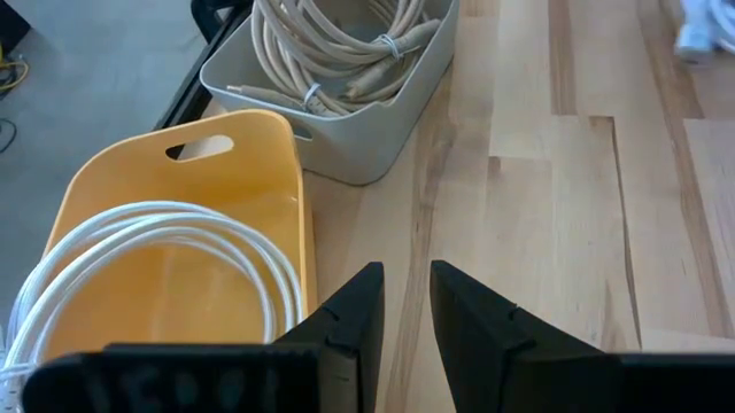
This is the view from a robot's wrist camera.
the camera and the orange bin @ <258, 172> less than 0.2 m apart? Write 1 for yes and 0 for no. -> 0
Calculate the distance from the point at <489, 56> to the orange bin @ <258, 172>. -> 22.4 cm
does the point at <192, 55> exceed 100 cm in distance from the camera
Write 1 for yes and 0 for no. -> 1
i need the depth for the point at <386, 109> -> 23.7 cm
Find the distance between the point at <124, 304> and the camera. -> 23.2 cm
